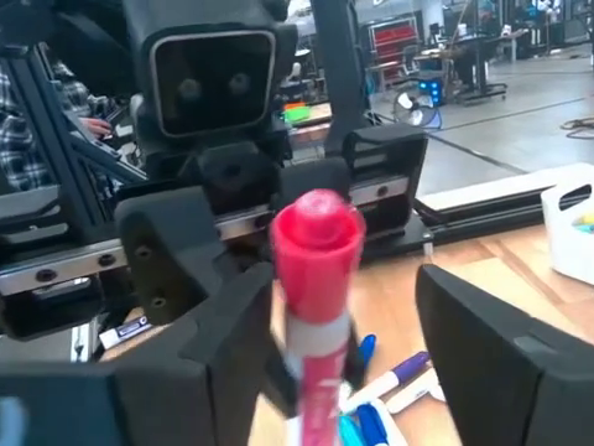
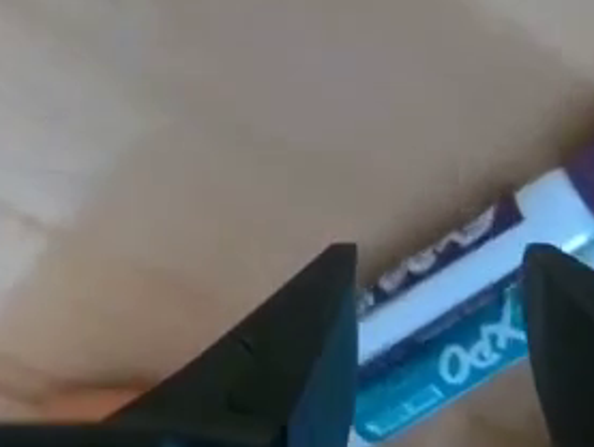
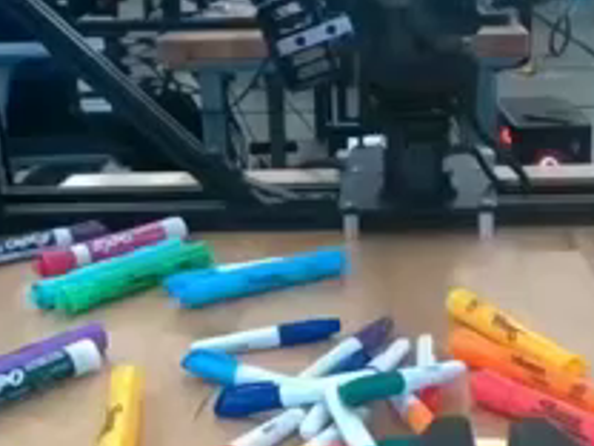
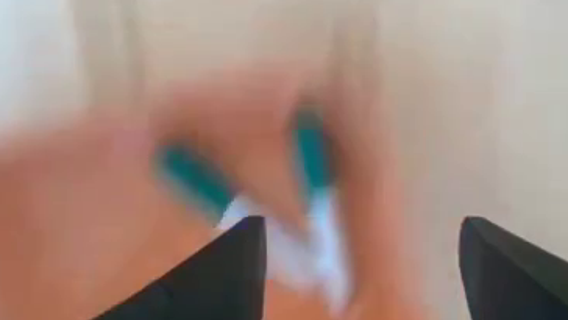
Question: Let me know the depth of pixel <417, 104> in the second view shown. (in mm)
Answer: Approximately 141 mm.

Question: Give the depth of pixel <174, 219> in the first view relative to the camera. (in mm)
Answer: Approximately 132 mm.

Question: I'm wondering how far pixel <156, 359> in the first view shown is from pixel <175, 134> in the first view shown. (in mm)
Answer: Approximately 109 mm.

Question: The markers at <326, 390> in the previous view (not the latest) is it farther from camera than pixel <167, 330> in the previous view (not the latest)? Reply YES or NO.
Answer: NO.

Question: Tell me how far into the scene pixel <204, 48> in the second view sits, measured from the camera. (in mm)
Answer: Approximately 136 mm.

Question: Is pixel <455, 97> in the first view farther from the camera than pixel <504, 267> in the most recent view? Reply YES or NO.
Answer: YES.

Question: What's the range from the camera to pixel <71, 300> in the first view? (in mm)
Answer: Approximately 160 mm.

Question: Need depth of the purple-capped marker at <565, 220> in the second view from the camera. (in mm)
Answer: Approximately 141 mm.

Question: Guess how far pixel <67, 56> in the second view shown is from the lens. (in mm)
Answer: Approximately 140 mm.

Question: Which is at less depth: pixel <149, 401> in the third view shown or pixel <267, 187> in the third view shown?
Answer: Pixel <149, 401> in the third view shown.

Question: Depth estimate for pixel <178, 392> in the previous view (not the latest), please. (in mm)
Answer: Approximately 501 mm.

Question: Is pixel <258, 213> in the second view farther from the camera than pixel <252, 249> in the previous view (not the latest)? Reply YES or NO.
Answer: NO.

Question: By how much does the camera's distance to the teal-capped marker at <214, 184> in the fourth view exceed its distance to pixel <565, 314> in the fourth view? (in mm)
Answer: Approximately 152 mm.

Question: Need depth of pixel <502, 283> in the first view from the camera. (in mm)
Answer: Approximately 419 mm.

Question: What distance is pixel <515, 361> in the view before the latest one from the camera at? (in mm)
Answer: Approximately 495 mm.

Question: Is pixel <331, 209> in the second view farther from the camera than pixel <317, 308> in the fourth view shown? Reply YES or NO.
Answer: NO.

